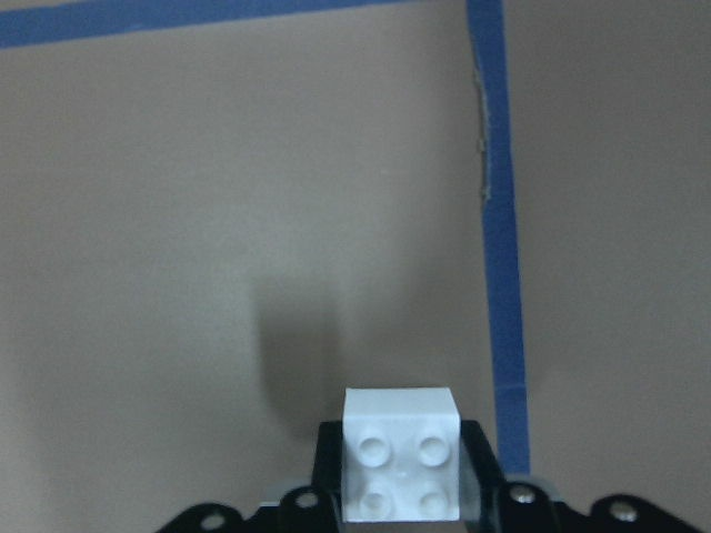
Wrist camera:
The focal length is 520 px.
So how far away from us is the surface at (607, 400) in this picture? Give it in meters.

0.160 m

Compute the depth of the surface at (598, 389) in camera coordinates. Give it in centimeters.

15.9 cm

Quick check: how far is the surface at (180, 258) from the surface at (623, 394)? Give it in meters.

0.142 m

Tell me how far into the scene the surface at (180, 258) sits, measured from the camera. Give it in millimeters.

156 mm

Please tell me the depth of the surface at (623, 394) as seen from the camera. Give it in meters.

0.160 m

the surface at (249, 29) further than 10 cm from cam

yes

